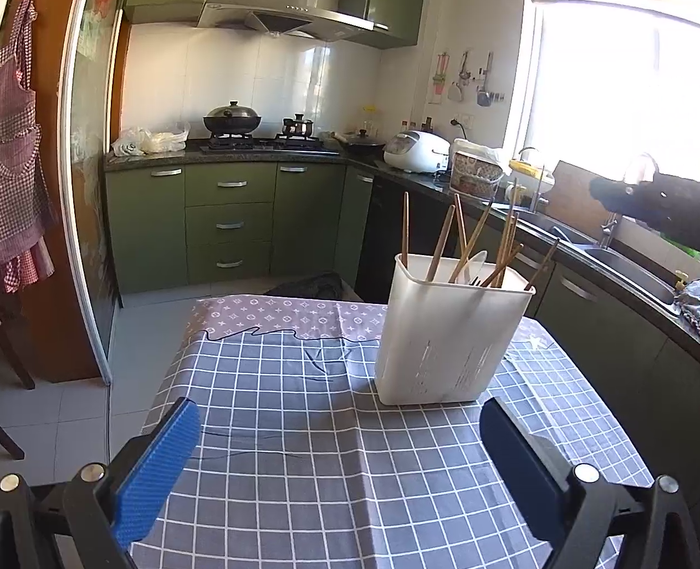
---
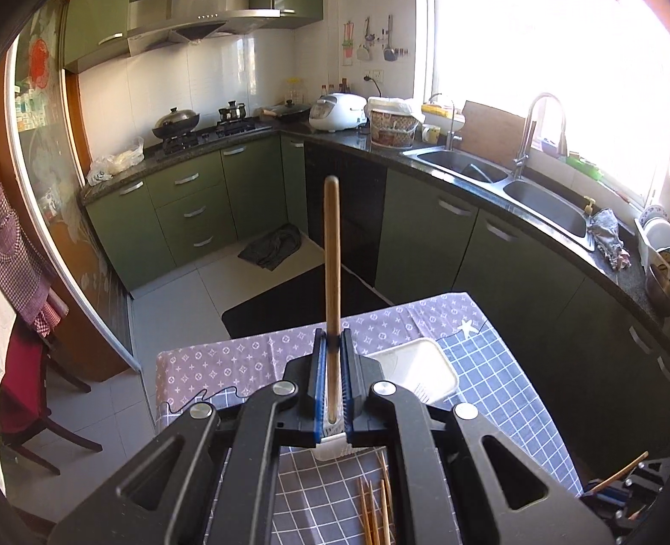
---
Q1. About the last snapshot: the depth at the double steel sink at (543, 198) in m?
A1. Estimated at 0.80 m.

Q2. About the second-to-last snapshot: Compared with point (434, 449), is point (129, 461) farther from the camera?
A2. No

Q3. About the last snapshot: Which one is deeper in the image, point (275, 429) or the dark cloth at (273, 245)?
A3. The more distant is the dark cloth at (273, 245).

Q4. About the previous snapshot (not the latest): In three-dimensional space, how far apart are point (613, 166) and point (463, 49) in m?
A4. About 1.10 m.

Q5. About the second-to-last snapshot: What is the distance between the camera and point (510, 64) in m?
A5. 1.37 m or so.

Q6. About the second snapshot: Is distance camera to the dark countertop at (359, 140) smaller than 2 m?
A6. Yes

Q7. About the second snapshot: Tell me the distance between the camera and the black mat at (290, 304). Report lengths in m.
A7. 1.42 m.

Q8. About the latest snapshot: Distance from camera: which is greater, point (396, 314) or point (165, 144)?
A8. Point (165, 144) is farther.

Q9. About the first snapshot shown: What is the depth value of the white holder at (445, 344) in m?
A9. About 0.32 m from the camera.

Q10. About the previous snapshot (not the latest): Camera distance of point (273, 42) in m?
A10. 1.73 m from the camera.

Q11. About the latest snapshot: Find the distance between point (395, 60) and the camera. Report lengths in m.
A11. Roughly 1.16 m.

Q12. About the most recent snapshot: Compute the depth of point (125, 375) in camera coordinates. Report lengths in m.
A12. 0.99 m or so.

